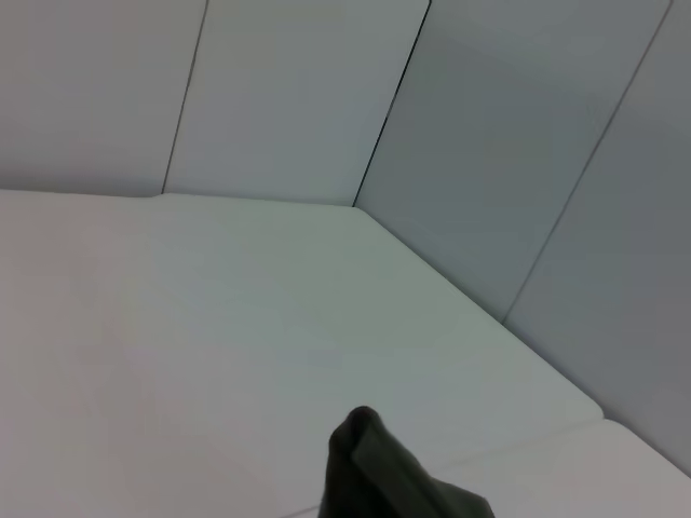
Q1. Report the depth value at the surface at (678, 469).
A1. 780 millimetres.

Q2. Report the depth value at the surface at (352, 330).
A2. 817 millimetres.

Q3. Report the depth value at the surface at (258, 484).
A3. 545 millimetres.

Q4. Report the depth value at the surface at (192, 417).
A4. 588 millimetres.

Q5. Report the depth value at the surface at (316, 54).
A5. 1008 millimetres.

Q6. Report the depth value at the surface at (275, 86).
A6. 997 millimetres.

